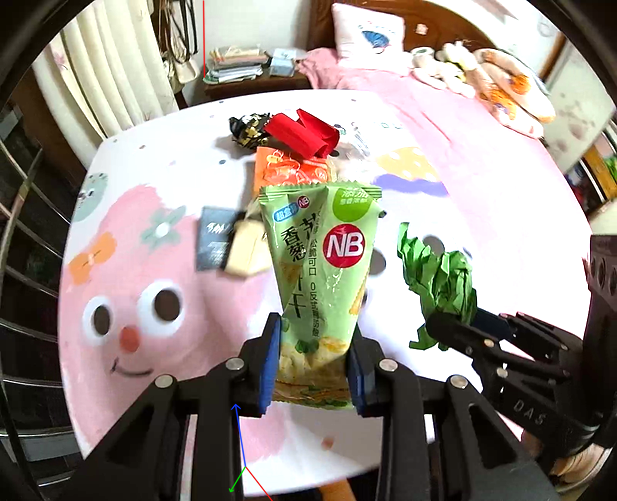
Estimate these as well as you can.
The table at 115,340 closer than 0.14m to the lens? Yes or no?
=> No.
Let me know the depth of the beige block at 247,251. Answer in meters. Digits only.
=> 0.243
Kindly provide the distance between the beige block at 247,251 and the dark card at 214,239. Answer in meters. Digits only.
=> 0.047
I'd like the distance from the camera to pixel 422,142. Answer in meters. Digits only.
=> 0.591
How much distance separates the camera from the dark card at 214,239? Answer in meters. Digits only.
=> 0.256
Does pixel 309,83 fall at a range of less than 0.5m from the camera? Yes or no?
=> No.
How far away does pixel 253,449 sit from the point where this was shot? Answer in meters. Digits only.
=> 0.185
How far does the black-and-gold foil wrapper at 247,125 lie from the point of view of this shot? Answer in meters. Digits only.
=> 0.286
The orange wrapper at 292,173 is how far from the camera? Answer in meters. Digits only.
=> 0.287
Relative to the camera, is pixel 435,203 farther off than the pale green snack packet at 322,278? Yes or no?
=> Yes.
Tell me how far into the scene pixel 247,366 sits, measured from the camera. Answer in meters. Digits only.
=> 0.077
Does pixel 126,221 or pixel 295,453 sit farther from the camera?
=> pixel 126,221
